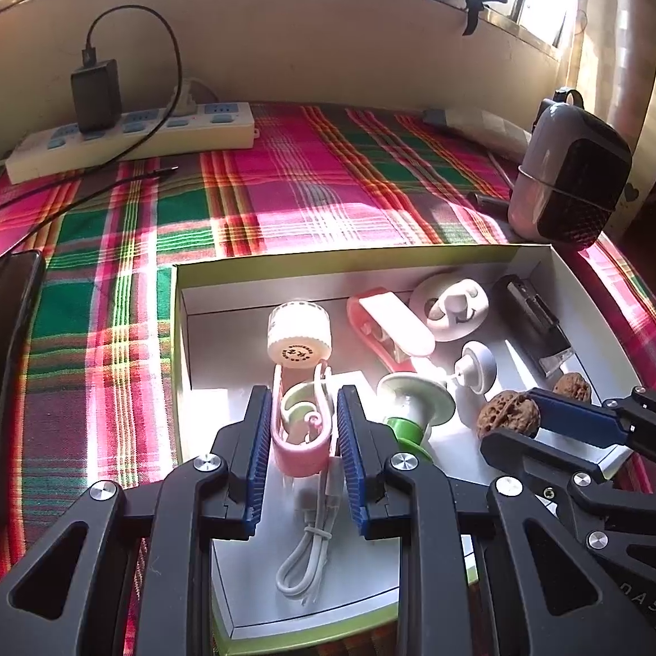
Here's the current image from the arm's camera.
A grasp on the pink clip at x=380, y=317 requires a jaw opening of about 1.0 inches.
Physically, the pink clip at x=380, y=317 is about 1.8 inches in length.
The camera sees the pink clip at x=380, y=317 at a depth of 6.0 inches.
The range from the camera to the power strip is 10.8 inches.
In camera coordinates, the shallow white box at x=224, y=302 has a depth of 6.4 inches.
